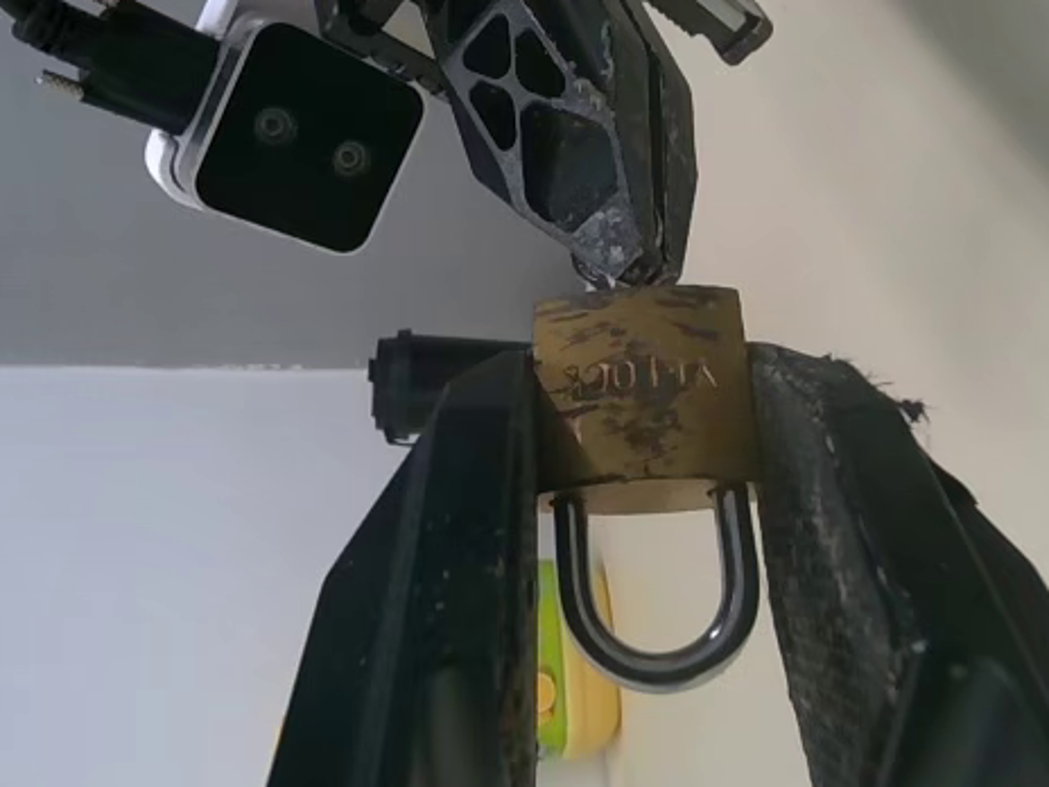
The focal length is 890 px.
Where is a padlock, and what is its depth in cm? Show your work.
Pixel: (643, 369)
Opposite edges: (642, 290), (655, 690)
Span in pixels = sqrt((655 - 642)^2 + (690 - 290)^2) = 400 px
True span ≈ 4.4 cm
Depth = focal length * true span / span in pixels = 890 * 4.4 / 400 = 9.8 cm
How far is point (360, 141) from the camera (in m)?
0.178
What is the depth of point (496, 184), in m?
0.120
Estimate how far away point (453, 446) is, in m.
0.079
